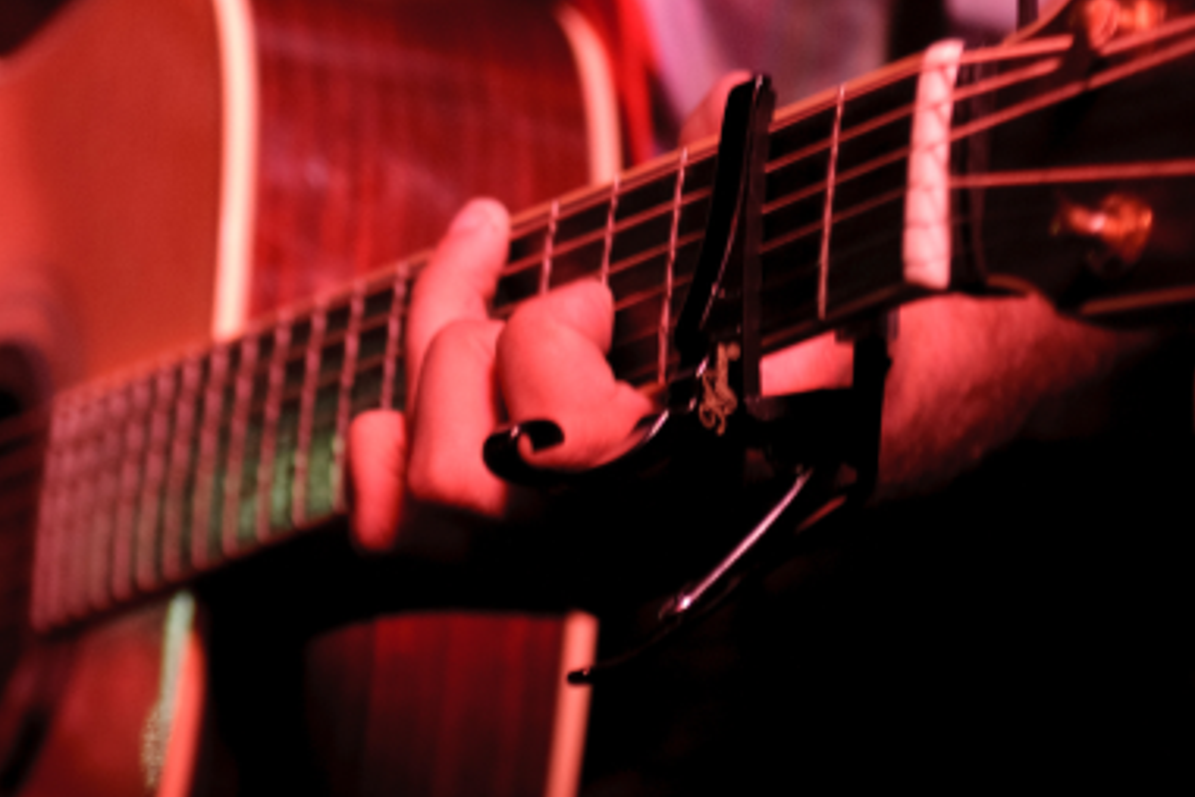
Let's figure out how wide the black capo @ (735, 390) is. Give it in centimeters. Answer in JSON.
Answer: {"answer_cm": 8.9}
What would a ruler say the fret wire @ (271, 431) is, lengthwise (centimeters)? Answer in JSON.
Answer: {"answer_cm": 4.8}
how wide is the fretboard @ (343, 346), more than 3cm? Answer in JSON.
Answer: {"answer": true}
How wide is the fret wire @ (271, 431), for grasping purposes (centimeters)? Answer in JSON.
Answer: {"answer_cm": 0.2}
